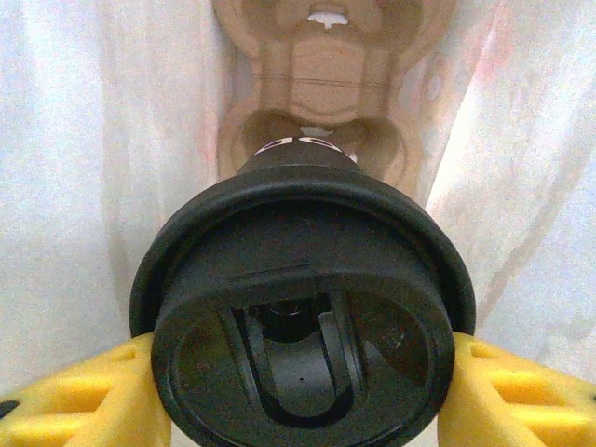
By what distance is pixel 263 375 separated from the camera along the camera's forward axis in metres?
0.08

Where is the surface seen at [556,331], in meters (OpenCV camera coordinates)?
(0.211, 0.088, 0.296)

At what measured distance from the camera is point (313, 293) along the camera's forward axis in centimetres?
6.8

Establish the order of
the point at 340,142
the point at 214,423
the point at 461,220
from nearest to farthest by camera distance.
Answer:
1. the point at 214,423
2. the point at 340,142
3. the point at 461,220

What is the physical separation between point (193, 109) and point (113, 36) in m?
0.06

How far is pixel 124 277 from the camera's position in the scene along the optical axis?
0.892 feet

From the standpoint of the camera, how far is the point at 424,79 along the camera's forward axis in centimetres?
21.4

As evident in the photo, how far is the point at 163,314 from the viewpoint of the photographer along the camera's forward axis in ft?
0.24

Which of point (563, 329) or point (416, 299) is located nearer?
point (416, 299)

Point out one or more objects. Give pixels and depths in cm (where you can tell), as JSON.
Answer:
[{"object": "takeout coffee", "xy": [303, 308], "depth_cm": 7.9}, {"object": "brown pulp cup carrier", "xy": [317, 65]}]

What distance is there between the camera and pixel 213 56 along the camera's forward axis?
0.21 m

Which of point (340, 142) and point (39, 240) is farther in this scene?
point (39, 240)

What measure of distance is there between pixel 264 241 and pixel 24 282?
10.81 inches

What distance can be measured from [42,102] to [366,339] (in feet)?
0.82

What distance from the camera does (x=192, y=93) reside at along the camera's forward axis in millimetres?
220

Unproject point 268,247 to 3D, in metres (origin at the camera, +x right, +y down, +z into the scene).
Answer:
(-0.006, 0.005, 0.073)

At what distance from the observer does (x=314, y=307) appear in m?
0.08

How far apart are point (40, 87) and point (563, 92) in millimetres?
317
